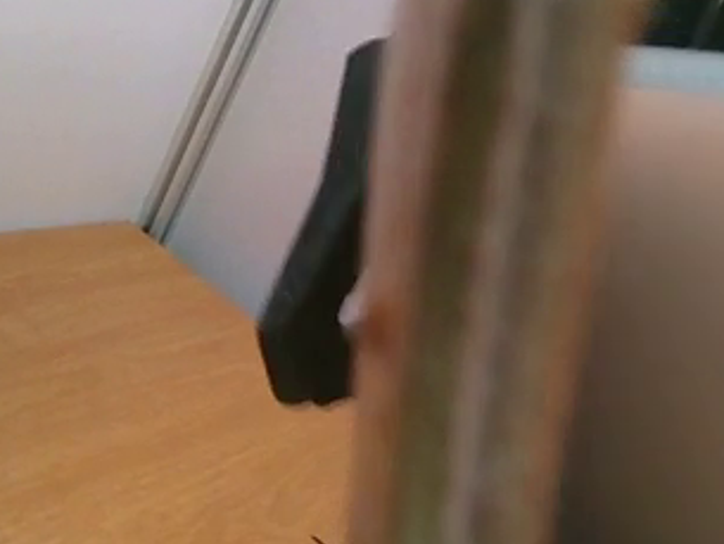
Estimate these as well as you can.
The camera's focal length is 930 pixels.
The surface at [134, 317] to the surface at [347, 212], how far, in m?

around 0.702 metres

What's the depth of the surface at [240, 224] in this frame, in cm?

around 96.4 centimetres

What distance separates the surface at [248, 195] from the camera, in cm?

around 95.7 centimetres

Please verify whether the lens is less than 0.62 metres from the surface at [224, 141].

no

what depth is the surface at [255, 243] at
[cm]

around 95.8 centimetres

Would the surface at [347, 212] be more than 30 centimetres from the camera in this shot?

no

